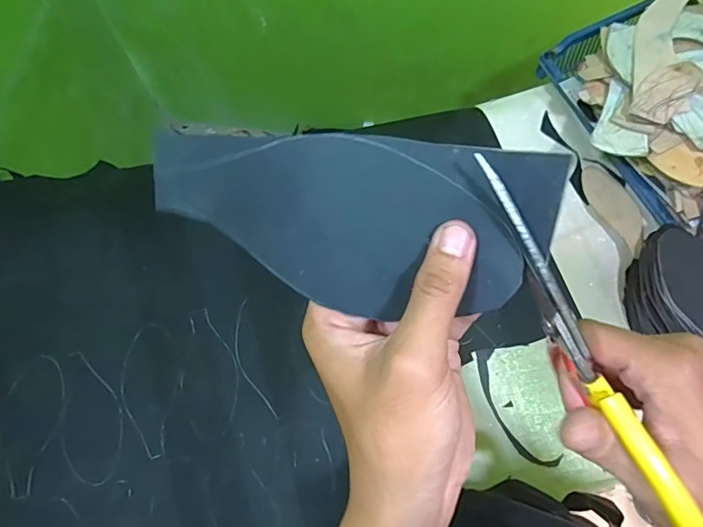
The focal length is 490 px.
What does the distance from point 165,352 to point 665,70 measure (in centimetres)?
77.2

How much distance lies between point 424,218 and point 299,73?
50.76 inches

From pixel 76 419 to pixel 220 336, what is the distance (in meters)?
0.210

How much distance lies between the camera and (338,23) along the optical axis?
1.215m

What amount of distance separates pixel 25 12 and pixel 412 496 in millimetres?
1190

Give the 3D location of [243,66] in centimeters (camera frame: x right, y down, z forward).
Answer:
(-30.0, -54.6, 136.5)

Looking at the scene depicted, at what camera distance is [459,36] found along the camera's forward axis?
122.7 cm

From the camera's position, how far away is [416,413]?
0.192 meters

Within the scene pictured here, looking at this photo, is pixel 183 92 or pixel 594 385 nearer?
pixel 594 385

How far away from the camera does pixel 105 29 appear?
121.5cm

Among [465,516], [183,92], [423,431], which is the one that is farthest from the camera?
[183,92]

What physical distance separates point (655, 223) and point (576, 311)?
0.181 meters

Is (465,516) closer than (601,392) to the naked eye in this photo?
No

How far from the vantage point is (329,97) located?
4.814 feet

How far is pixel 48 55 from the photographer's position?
1056mm

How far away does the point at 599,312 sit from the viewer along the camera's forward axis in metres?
0.705

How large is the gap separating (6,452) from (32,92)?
2.525 feet

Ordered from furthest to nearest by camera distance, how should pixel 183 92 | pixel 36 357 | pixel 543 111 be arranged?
1. pixel 183 92
2. pixel 543 111
3. pixel 36 357

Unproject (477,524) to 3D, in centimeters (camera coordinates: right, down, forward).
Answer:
(9.1, 18.7, 35.3)

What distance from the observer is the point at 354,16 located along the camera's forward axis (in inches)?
47.10

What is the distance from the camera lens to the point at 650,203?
71.7 cm

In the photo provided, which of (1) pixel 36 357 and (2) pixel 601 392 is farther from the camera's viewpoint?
(1) pixel 36 357

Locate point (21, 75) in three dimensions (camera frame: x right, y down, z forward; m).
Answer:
(-0.673, -0.384, 1.002)
